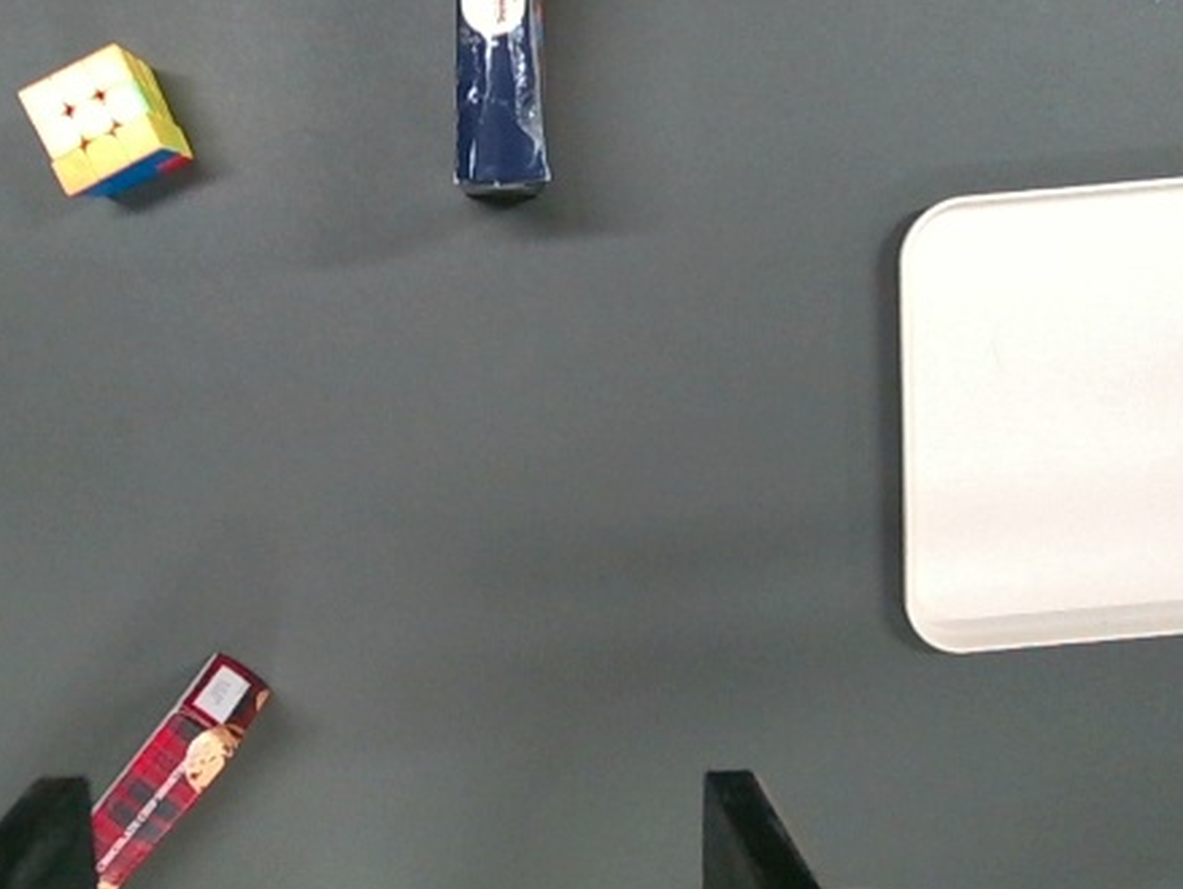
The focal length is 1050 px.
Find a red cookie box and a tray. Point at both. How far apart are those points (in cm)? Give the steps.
Red cookie box: at (176, 776), depth ≈ 55.7 cm
Tray: at (1108, 414), depth ≈ 60.1 cm
Difference across the image ≈ 56.0 cm
Depth difference = 60.1 − 55.7 = 4.4 cm
Total distance = √(difference across the image² + depth difference²) = √(56.0² + 4.4²) = 56.2 cm
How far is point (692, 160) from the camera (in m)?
0.58
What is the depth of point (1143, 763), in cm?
64.0
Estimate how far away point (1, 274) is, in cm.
59.0
